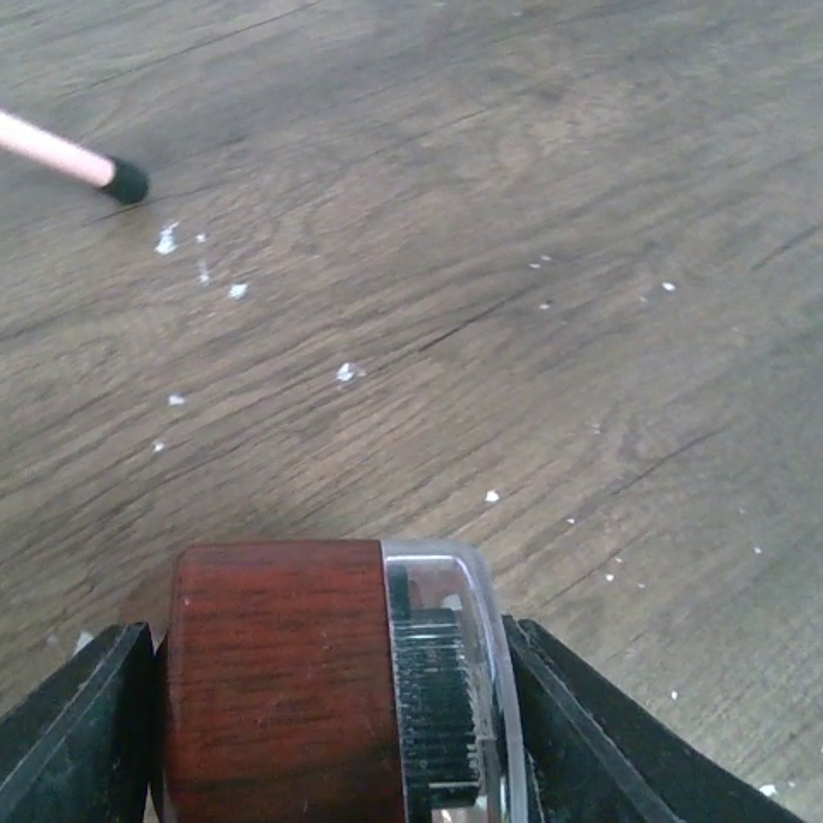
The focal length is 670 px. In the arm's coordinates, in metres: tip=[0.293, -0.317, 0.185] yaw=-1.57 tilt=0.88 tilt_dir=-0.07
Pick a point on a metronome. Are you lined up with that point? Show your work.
Metronome: at (282, 688)
Where the gripper would land, going straight down: (324, 662)
Offset right in the picture ~ -0.007 m
Offset up in the picture ~ -0.005 m
Picture right, in the arm's axes = (cos(yaw), sin(yaw)) = (cos(-1.57), sin(-1.57)) = (0.001, -1.000)
Picture up, in the arm's axes = (-sin(yaw), cos(yaw)) = (1.000, 0.001)
Move = offset right * picture right + offset up * picture up = -0.007 * (0.001, -1.000) + (-0.005) * (1.000, 0.001) = (-0.005, 0.007) m
New position = tip + move = (0.293, -0.317) + (-0.005, 0.007) = (0.288, -0.310) m
Distance to move = sqrt((-0.005)**2 + 0.007**2) = 0.009 m
Lined up (within 0.02 m)? 0.009 < 0.02, so yes
